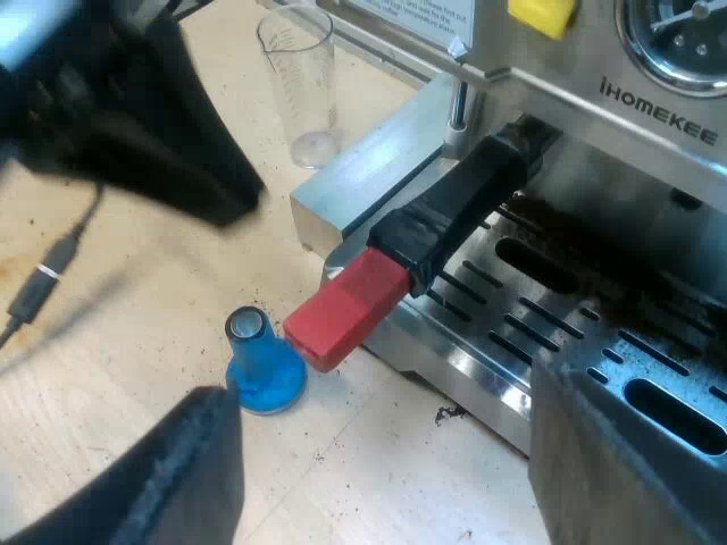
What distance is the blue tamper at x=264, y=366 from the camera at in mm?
413
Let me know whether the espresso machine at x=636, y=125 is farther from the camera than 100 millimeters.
yes
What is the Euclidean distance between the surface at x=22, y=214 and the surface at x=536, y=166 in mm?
411
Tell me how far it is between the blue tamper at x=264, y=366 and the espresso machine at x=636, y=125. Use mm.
260
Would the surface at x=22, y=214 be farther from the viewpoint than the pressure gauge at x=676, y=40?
yes
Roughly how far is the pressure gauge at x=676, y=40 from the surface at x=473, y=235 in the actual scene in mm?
242
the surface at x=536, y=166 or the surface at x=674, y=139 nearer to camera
surface at x=674, y=139
